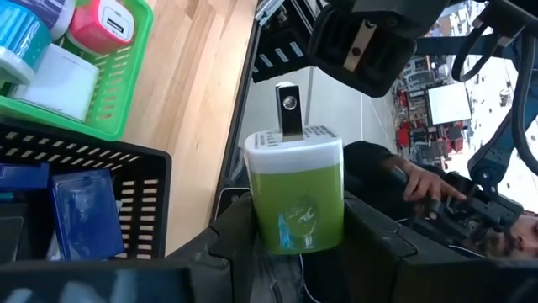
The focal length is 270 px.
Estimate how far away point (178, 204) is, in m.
0.274
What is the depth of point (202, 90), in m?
0.322
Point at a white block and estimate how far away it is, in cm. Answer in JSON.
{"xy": [59, 77], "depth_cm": 17.5}
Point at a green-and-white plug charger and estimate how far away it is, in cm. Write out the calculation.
Pixel: (294, 198)
Endpoints: (248, 168), (342, 167)
Size in pixels = √((342 − 248)² + (168 − 167)²) = 94 px
Actual size ≈ 2.7 cm
Depth = focal length × actual size / size in pixels = 270 × 2.7 / 94 = 7.8 cm
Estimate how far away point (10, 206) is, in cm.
14.5
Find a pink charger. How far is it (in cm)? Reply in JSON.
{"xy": [102, 24], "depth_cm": 18.0}
